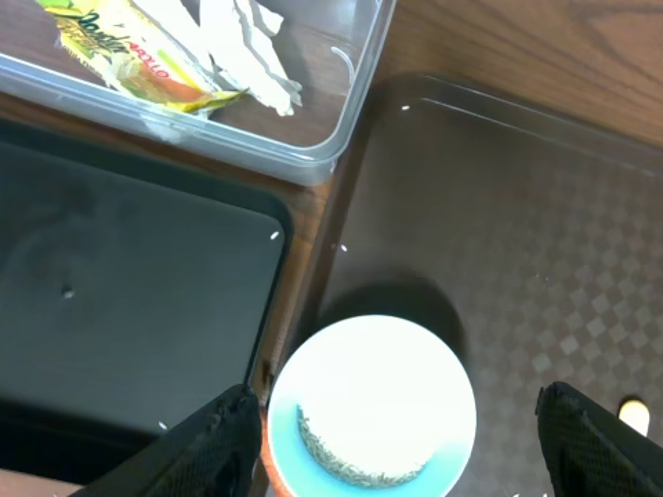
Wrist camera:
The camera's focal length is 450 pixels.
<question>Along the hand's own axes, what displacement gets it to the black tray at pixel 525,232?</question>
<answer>In the end effector's own frame, reaching the black tray at pixel 525,232 takes a move of 96 mm to the right, 63 mm down and 234 mm forward.</answer>
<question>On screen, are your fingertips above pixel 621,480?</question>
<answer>Yes.</answer>
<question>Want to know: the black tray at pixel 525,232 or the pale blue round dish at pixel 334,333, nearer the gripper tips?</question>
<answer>Out of the black tray at pixel 525,232 and the pale blue round dish, the TCP is closer to the pale blue round dish.</answer>
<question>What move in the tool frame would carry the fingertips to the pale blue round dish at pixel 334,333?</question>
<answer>In the end effector's own frame, reaching the pale blue round dish at pixel 334,333 takes a move of 36 mm to the left, 91 mm down and 148 mm forward.</answer>
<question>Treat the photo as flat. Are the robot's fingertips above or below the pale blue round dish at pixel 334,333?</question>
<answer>The robot's fingertips appear below the pale blue round dish at pixel 334,333 in the photo.</answer>
